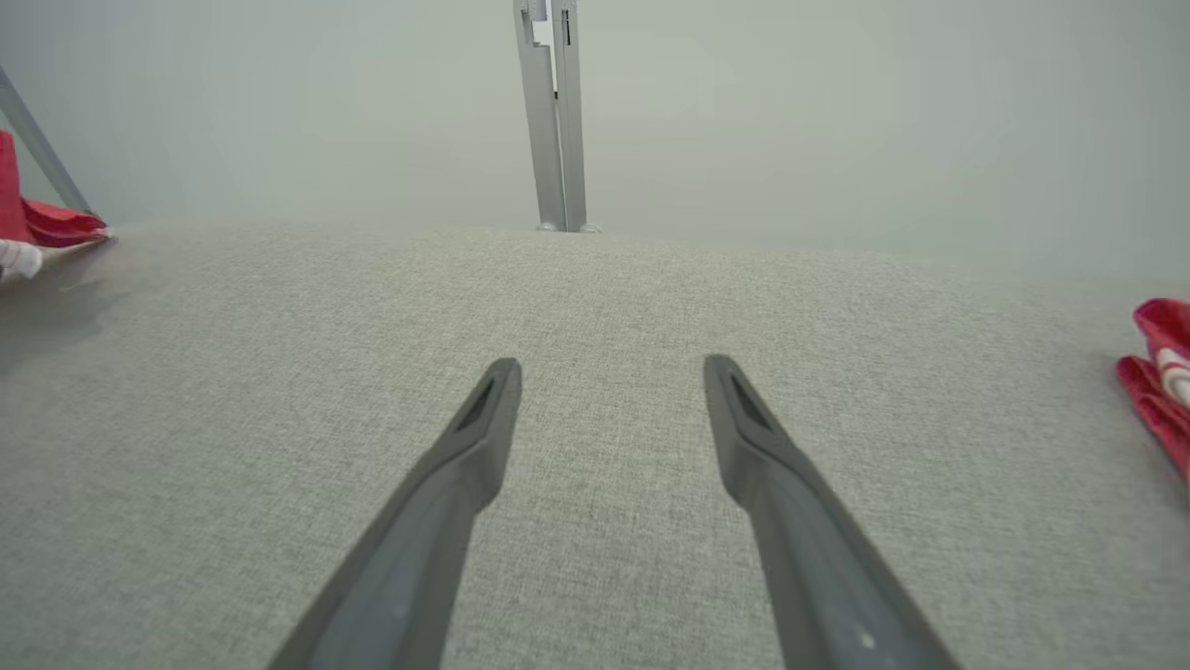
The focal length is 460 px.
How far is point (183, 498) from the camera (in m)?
0.168
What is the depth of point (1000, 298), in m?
0.268
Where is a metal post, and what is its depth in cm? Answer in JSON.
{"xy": [546, 113], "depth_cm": 59.7}
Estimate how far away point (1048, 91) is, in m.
0.459
